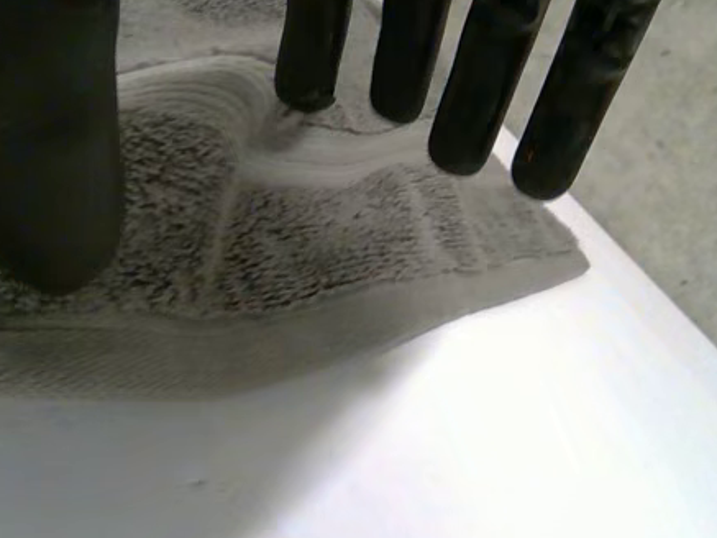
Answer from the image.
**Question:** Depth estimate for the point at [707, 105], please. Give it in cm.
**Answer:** 55.3 cm

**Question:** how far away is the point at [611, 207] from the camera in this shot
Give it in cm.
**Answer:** 60.3 cm

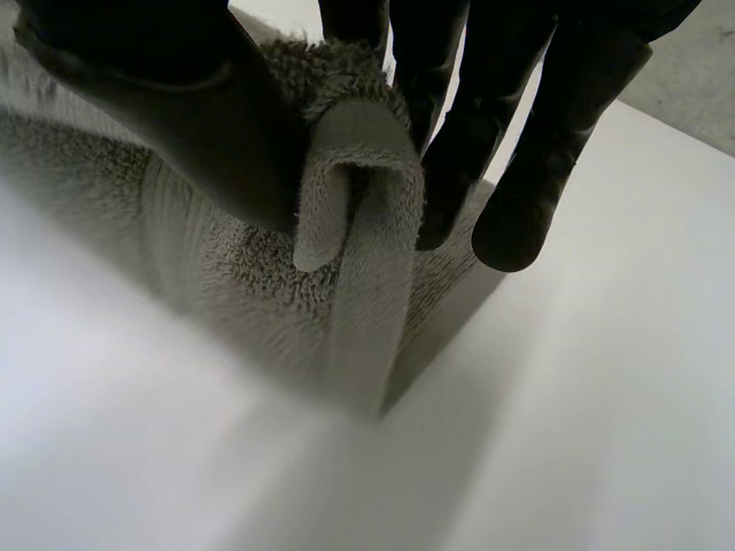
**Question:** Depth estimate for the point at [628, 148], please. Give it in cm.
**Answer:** 48.3 cm

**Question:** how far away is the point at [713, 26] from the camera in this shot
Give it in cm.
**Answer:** 50.7 cm

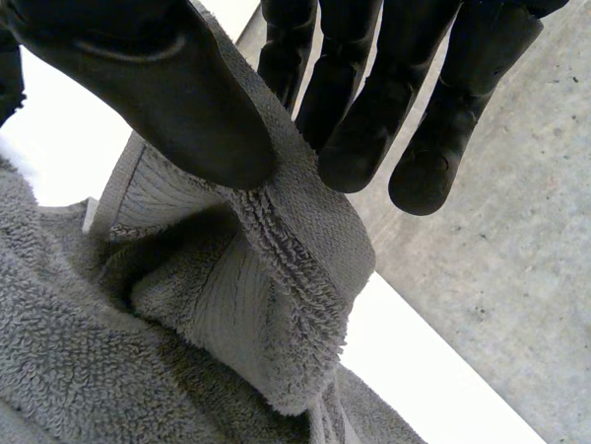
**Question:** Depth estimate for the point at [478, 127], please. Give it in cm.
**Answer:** 63.0 cm

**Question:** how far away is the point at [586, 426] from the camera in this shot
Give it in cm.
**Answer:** 53.1 cm

